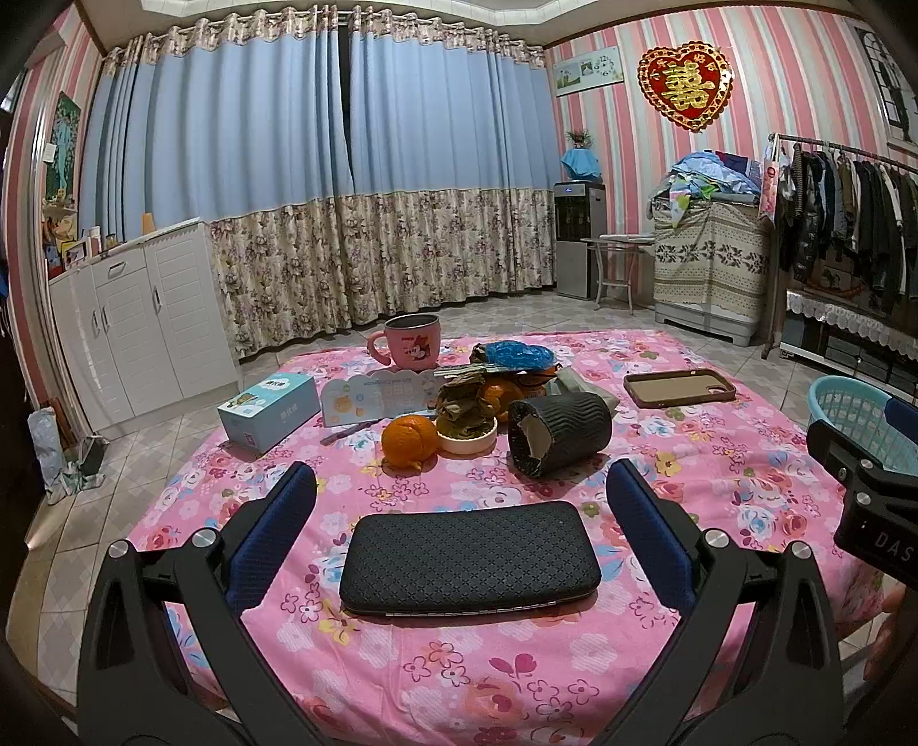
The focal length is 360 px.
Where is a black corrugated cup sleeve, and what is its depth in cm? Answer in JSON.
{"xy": [560, 432], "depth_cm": 25.1}
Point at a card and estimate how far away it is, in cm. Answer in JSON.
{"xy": [376, 396], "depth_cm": 39.0}
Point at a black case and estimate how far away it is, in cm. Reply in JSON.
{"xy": [469, 555], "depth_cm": 19.0}
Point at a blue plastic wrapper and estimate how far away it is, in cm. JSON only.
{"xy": [520, 354], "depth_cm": 36.5}
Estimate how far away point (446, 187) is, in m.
2.499
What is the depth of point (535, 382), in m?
0.395
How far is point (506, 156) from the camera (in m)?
2.626
